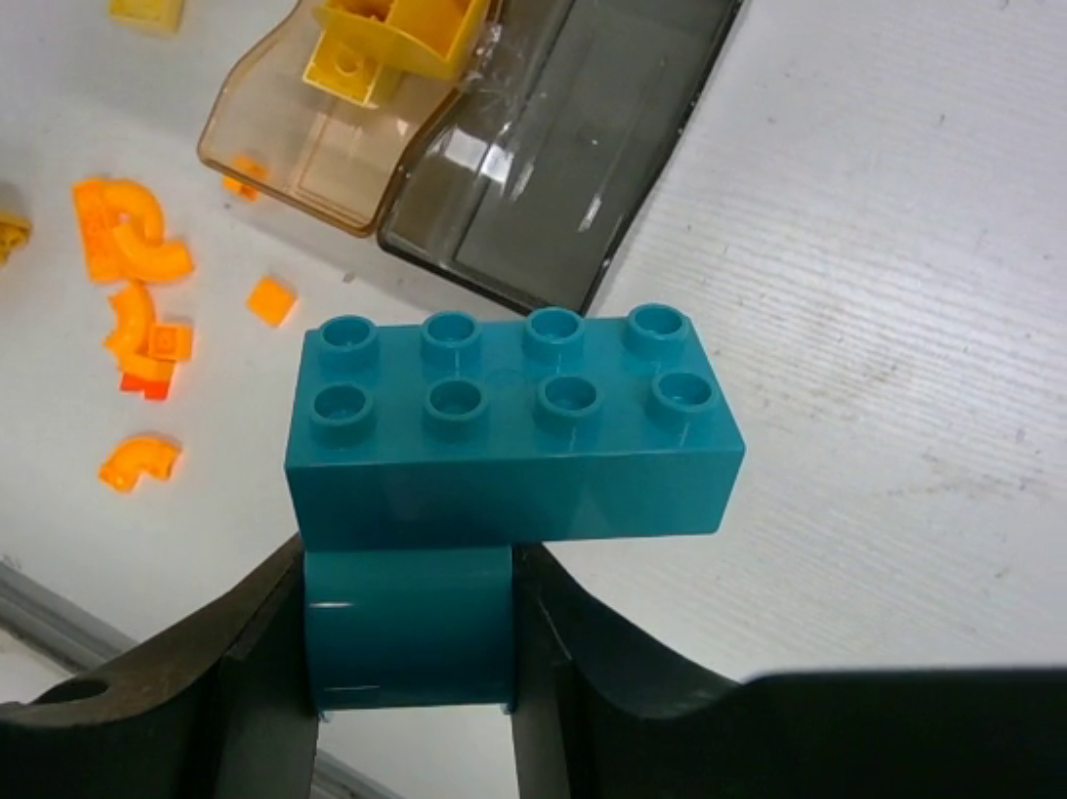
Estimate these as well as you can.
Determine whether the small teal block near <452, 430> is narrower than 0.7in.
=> no
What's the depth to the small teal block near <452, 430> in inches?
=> 4in
